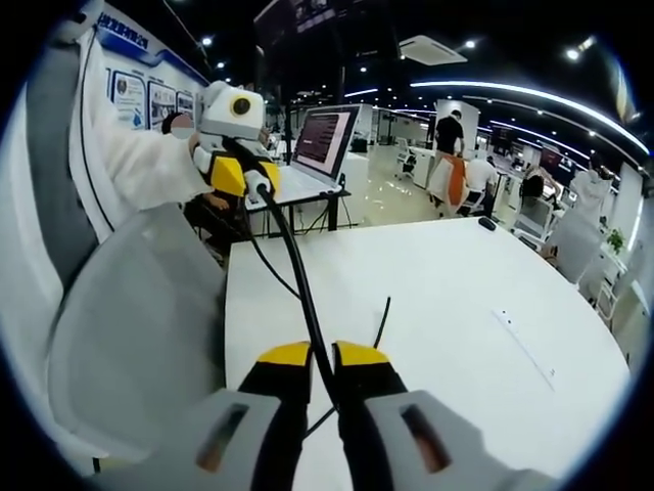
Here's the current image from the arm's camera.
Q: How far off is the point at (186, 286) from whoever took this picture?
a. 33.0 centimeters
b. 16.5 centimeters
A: a
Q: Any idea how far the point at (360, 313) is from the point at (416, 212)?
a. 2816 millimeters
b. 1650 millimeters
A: a
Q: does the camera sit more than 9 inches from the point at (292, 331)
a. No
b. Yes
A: b
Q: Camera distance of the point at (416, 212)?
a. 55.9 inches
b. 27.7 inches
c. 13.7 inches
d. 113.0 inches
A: d
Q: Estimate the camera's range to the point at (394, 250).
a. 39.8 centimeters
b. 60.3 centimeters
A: b
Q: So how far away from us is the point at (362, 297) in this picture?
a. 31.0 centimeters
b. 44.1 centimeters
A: b
